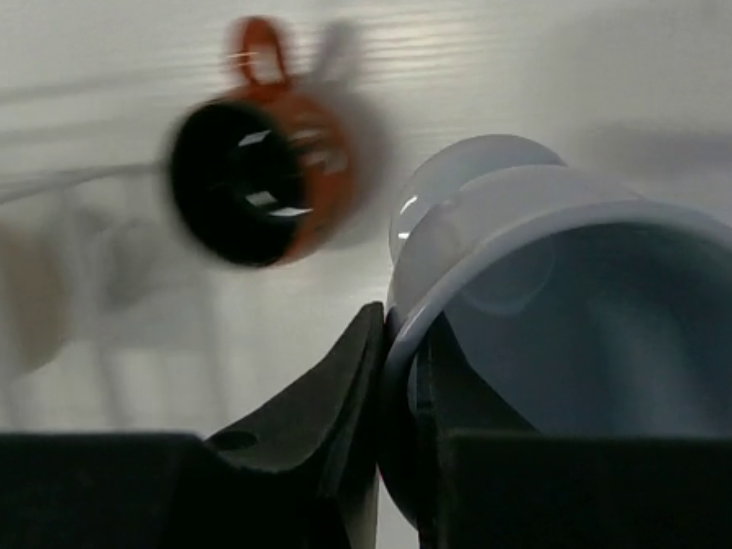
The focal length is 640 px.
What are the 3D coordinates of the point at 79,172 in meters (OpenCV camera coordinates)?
(-0.155, -0.056, 0.359)

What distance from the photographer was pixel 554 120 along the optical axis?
264 millimetres

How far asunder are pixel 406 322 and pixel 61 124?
0.304m

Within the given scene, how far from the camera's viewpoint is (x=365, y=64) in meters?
0.284

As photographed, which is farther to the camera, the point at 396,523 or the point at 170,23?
the point at 170,23

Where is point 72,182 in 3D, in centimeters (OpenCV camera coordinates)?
(-16.0, -5.1, 36.3)

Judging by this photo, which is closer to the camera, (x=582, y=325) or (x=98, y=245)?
(x=582, y=325)

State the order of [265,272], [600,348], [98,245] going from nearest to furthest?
1. [600,348]
2. [265,272]
3. [98,245]

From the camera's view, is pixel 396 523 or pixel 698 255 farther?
pixel 698 255

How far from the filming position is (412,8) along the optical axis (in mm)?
269

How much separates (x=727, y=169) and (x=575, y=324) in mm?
123

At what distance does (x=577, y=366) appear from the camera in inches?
6.93

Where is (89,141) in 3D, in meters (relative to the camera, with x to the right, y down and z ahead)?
(-0.146, -0.071, 0.350)

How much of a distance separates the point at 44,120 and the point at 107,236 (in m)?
0.069

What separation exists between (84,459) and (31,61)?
370 mm

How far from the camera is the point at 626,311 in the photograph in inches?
6.72

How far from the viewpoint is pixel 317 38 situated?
0.288 meters

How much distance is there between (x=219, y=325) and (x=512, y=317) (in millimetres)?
214

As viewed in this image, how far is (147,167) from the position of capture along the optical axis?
1.124 ft

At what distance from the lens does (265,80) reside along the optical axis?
26.7 cm

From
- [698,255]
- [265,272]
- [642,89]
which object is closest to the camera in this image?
[698,255]

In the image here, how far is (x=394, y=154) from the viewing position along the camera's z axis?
0.294m

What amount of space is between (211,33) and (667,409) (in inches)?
10.13
